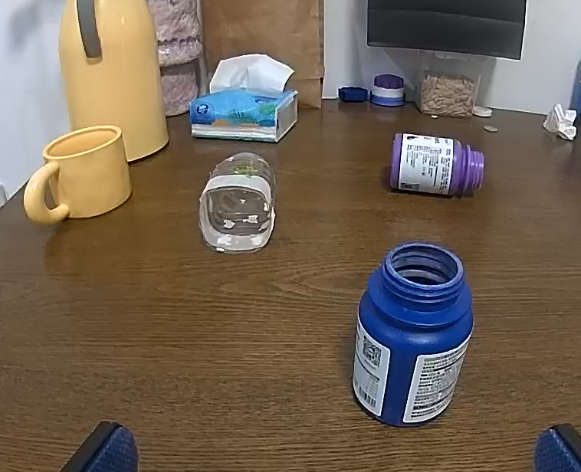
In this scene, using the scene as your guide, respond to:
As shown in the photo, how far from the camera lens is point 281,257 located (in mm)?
409

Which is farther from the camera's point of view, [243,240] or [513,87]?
[513,87]

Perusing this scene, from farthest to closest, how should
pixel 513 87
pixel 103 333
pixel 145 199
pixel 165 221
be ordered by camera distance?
pixel 513 87 → pixel 145 199 → pixel 165 221 → pixel 103 333

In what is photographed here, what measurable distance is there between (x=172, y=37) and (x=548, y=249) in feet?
2.071

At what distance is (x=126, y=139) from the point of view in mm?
593

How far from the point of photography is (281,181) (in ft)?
1.773

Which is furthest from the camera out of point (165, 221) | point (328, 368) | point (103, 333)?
point (165, 221)

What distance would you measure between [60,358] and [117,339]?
48mm

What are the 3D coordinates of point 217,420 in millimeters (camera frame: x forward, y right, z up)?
(266, -46, -109)

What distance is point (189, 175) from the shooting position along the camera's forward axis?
0.566 metres

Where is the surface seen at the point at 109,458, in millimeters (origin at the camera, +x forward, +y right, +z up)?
(89, -41, -47)

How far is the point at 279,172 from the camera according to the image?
0.568m

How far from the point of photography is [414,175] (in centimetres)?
48.2

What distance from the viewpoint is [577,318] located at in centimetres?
32.8

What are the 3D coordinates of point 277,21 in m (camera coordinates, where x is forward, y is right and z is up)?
(0.737, -0.027, 0.361)

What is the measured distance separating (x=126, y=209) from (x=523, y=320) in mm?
411

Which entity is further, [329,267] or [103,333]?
[329,267]

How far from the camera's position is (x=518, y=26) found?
2.074ft

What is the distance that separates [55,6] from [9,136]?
0.311 metres

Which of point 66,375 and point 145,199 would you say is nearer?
point 66,375

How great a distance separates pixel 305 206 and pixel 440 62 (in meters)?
0.435

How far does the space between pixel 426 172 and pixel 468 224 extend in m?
0.071

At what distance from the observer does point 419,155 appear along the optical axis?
476mm
